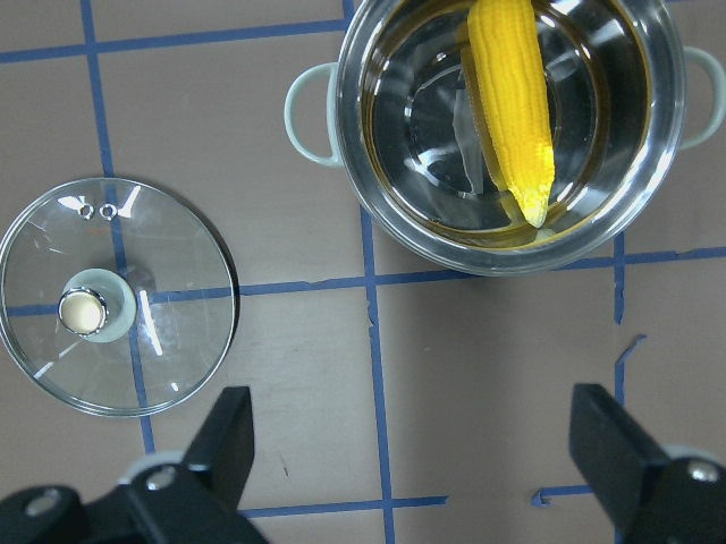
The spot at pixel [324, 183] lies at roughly 20 in from the camera.
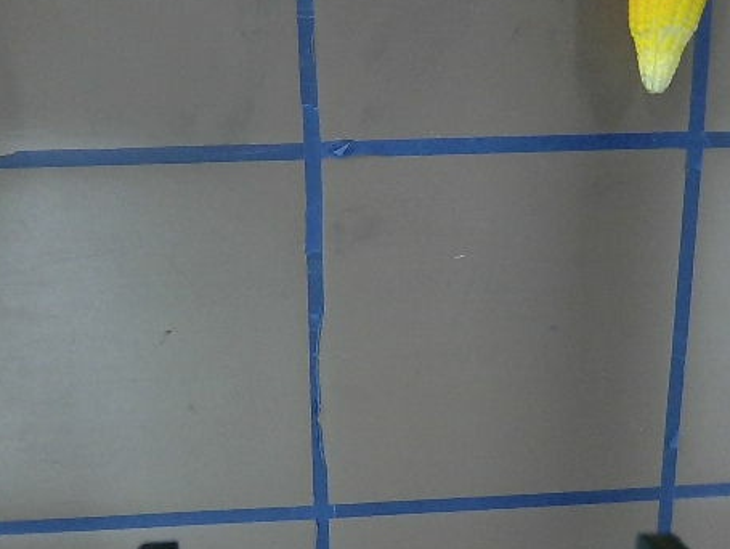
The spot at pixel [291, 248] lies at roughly 18 in from the camera.
